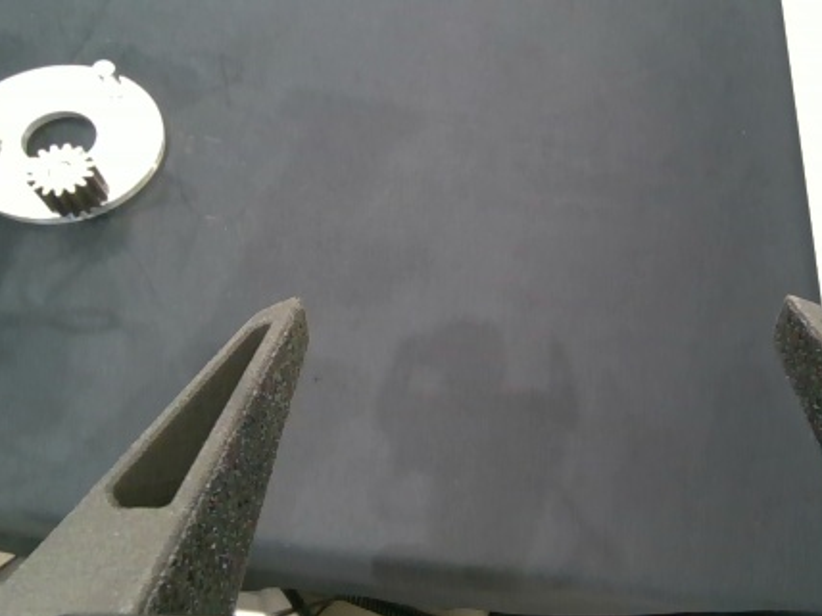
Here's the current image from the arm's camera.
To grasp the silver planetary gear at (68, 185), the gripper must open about 38 millimeters.
